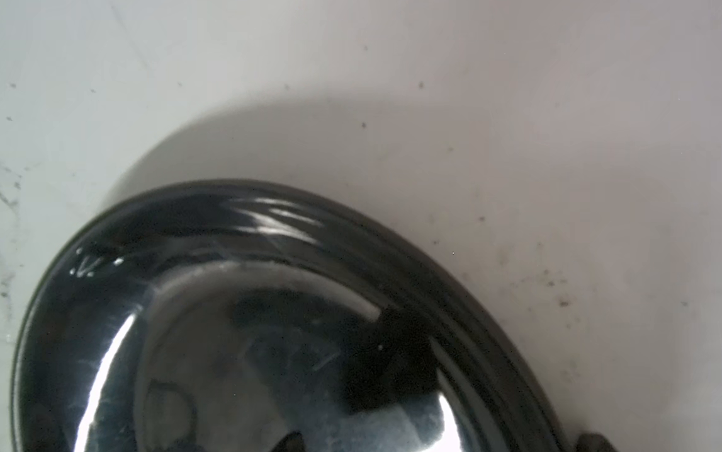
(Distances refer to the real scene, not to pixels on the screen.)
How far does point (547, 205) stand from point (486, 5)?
4.0cm

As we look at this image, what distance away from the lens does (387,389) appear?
9.6 centimetres

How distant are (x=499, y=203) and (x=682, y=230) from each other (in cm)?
3.6

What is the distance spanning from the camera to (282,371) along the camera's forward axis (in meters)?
0.107

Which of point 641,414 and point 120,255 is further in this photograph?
point 120,255

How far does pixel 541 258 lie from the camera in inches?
3.39

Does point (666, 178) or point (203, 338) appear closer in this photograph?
point (666, 178)

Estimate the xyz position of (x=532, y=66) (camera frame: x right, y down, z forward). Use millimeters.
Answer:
(35, -30, 80)

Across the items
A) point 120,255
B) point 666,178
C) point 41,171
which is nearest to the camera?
point 666,178

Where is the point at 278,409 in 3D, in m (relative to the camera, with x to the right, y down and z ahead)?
(-0.019, 0.041, 0.110)

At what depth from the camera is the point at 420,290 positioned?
0.089 meters

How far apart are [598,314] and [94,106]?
136 mm

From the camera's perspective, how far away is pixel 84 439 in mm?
135

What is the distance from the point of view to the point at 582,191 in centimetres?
8.0

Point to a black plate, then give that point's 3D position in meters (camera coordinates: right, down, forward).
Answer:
(228, 363), at (-0.031, 0.032, 0.113)

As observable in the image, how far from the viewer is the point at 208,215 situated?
102 millimetres

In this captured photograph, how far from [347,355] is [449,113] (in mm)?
55

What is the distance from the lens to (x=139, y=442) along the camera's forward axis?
129mm
